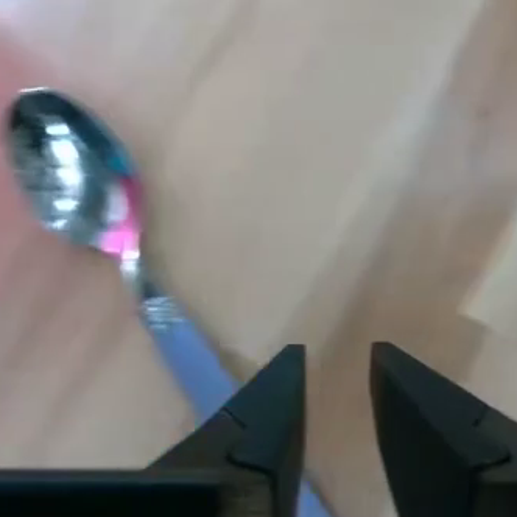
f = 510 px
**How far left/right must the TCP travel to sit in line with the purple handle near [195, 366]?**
4.1 centimetres to the left, roughly.

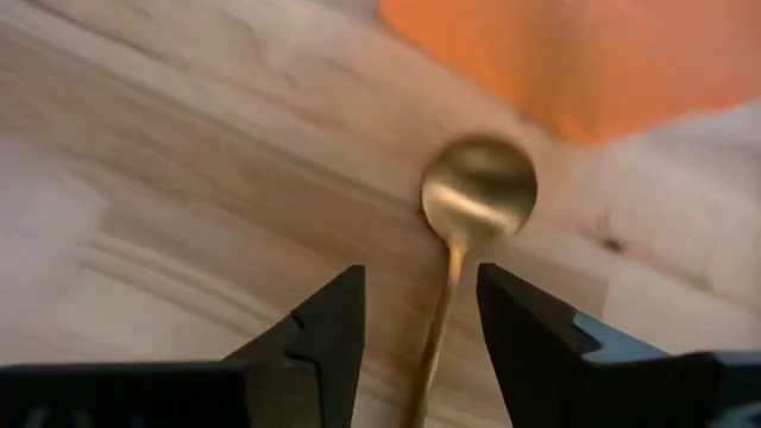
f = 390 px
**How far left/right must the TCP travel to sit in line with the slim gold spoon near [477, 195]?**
2.3 centimetres to the right, roughly.

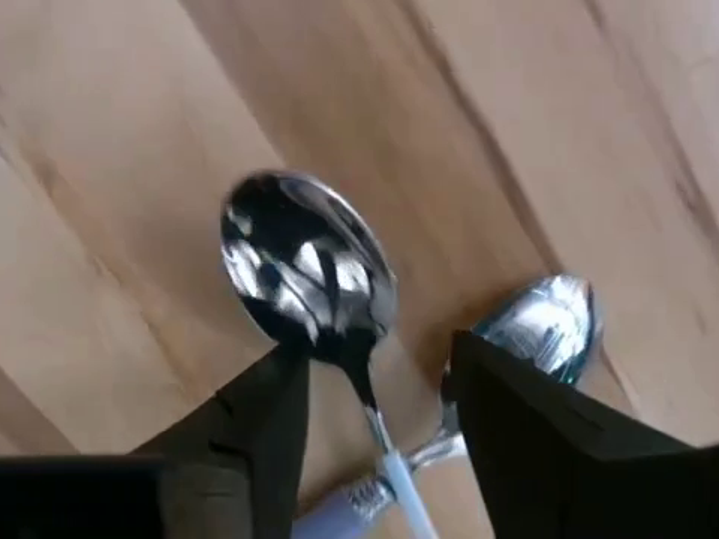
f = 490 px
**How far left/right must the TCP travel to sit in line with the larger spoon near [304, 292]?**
1.7 centimetres to the left, roughly.

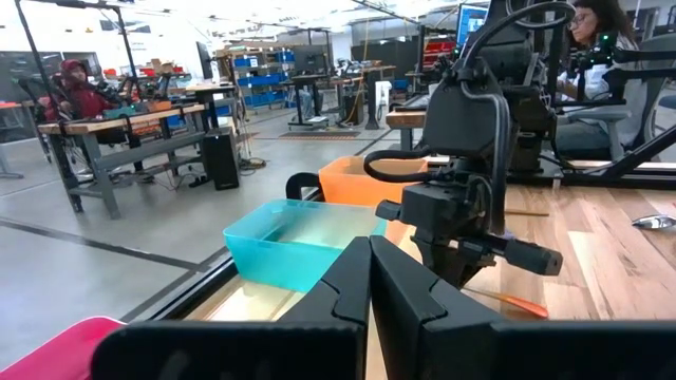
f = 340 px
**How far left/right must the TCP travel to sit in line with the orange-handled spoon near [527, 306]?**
17.6 centimetres to the right, roughly.

